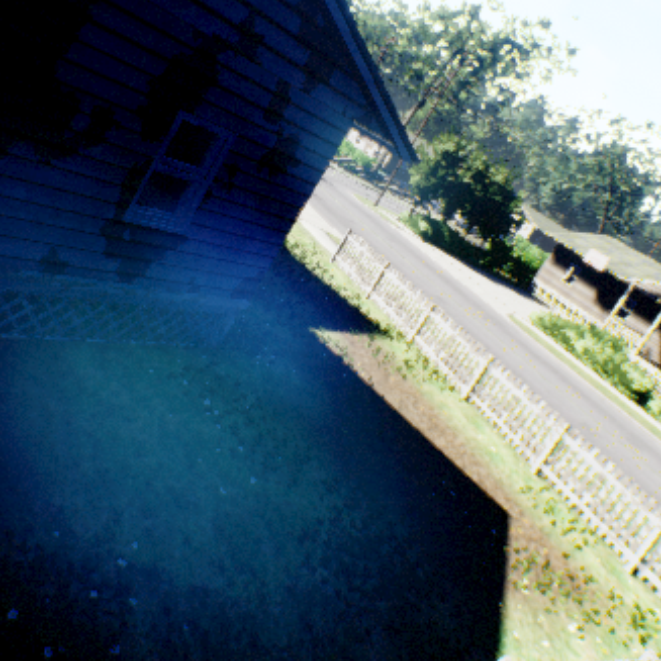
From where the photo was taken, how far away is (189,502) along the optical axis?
24.4ft

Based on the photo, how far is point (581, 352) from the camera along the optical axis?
104 feet

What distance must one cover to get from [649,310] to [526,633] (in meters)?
39.4

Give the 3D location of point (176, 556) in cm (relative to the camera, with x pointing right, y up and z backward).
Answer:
(-149, -214, -667)

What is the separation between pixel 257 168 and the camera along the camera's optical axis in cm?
906

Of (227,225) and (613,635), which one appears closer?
(227,225)

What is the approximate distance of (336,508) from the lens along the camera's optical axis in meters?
8.93

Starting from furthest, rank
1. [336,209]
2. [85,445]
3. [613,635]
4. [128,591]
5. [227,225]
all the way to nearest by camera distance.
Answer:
[336,209]
[613,635]
[227,225]
[85,445]
[128,591]

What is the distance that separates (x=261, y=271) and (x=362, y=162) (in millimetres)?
50955

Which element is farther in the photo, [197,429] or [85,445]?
[197,429]

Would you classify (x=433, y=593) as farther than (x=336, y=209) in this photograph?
No

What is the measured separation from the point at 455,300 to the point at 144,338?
2037cm

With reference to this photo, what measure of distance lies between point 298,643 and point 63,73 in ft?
19.9

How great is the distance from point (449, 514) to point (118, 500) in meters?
5.63

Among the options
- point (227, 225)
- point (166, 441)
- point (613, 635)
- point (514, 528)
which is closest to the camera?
point (166, 441)

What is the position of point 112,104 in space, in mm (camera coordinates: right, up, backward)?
(-2450, 2540, -6902)

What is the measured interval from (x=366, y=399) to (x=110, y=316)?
551 cm

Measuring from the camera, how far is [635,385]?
29.4 meters

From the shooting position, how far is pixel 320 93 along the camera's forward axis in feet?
29.5

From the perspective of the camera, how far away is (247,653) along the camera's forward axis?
20.4 ft

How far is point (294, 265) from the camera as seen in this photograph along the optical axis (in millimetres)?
18681

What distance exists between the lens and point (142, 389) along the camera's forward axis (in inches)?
347

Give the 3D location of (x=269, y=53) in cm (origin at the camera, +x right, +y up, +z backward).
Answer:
(-79, 359, -791)
